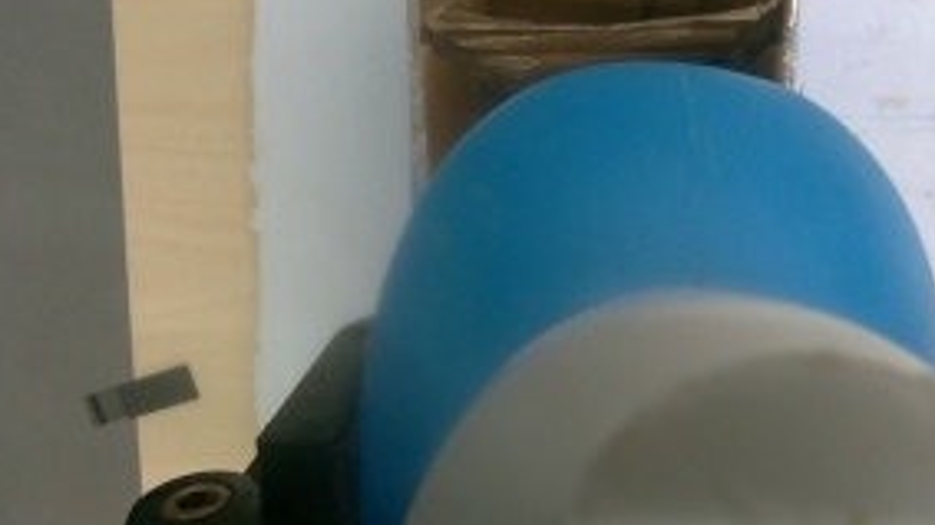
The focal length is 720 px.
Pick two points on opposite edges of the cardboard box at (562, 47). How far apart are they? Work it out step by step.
True size ≈ 10.2 cm
Edge pixels: (417, 47), (787, 47)
Size in pixels = 787 − 417 = 370 px
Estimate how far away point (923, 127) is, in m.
0.35
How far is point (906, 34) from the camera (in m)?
0.35
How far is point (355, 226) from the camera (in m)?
0.38
